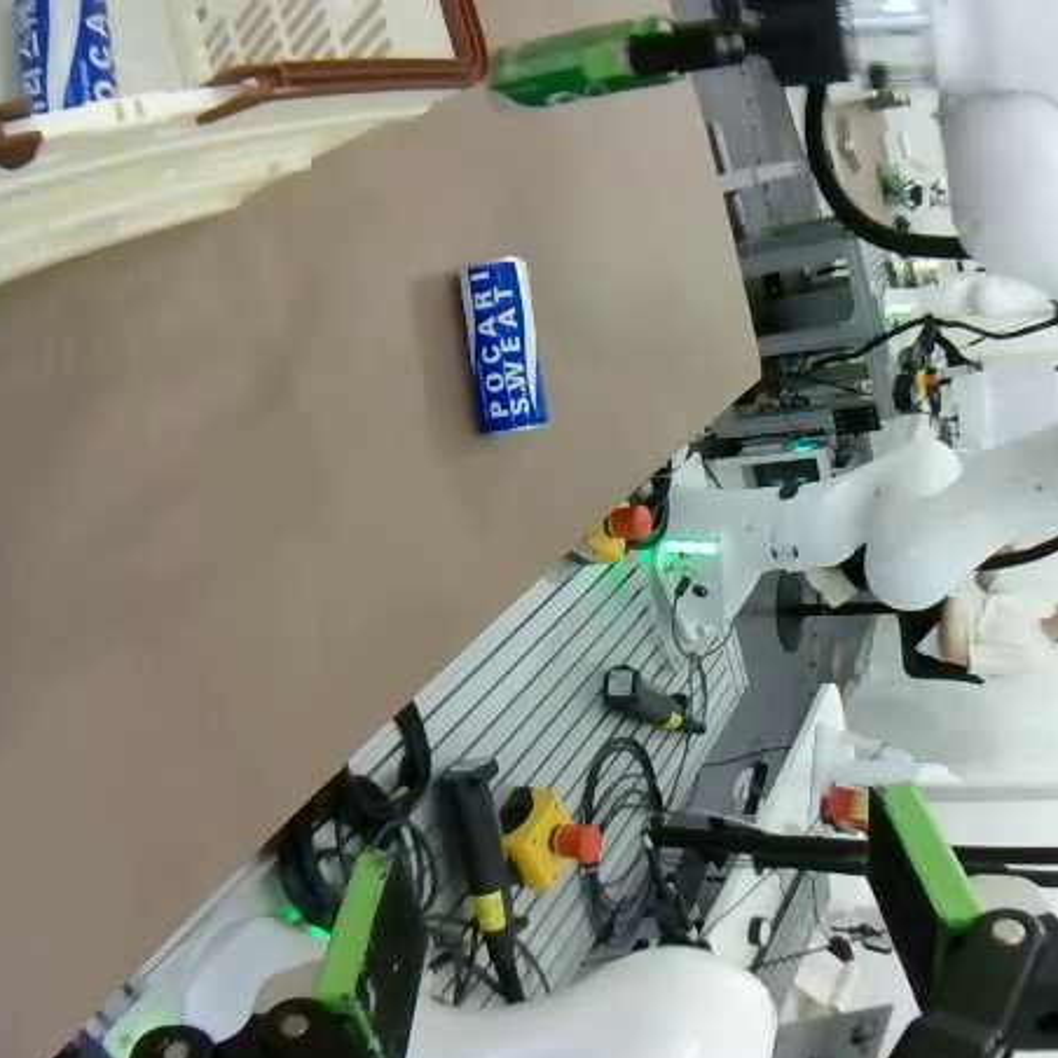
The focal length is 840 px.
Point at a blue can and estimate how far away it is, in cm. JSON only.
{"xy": [502, 345], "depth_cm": 61.6}
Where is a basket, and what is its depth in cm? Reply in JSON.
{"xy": [143, 167], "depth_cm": 25.5}
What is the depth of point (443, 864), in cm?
77.3
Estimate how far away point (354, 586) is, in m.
0.540
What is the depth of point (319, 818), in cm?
62.9
